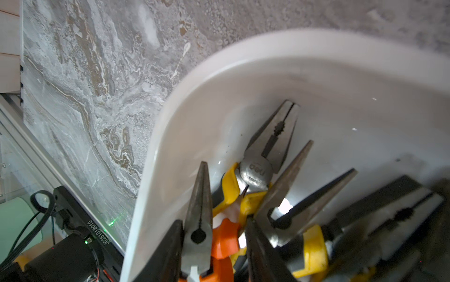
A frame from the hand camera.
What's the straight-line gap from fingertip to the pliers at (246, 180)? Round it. Approximately 3 centimetres.
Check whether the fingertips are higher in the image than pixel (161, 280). Yes.
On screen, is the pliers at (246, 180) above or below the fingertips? Above.
